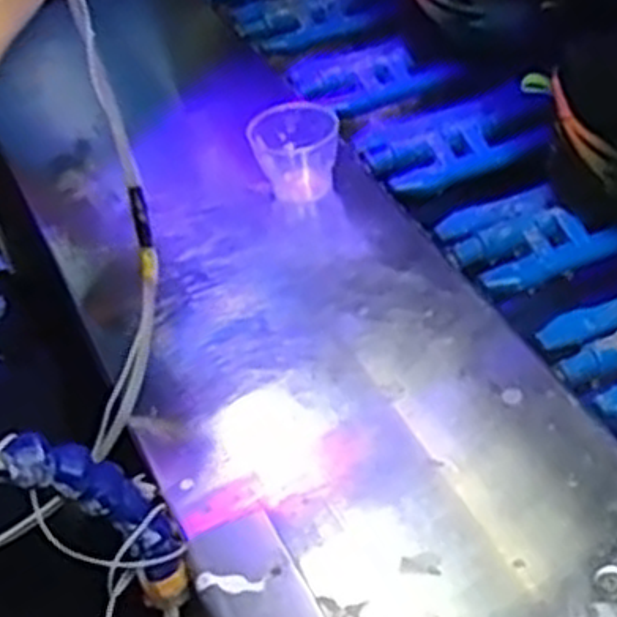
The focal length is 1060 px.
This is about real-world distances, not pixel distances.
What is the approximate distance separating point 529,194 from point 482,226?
58mm

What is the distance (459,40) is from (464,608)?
0.603 meters

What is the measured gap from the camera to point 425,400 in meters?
0.620

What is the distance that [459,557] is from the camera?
0.530m

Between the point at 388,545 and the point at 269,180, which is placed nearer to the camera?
the point at 388,545

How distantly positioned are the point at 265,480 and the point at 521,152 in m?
0.417

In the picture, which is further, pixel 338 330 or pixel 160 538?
pixel 338 330

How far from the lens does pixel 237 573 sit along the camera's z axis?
21.22 inches

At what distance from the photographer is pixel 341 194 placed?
0.799 m

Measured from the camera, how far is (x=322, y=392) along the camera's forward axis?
2.091 ft

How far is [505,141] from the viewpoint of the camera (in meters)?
0.893

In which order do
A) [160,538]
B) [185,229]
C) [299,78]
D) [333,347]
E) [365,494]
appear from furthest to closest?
[299,78] → [185,229] → [333,347] → [365,494] → [160,538]

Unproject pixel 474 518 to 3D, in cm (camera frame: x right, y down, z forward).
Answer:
(8.7, 11.0, 54.8)

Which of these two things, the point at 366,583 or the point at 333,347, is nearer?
the point at 366,583

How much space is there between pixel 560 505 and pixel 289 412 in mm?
173

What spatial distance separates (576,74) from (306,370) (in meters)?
0.285

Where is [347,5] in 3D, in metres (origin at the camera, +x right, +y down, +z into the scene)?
(0.041, -0.302, 1.107)

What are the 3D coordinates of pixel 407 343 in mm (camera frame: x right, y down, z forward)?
(62, 22, 660)

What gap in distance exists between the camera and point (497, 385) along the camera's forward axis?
61.8 cm

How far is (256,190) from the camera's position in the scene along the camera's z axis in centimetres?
80.7

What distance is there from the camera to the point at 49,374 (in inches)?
33.44

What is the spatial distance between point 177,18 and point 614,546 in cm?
112.2

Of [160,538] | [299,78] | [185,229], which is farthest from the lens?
[299,78]
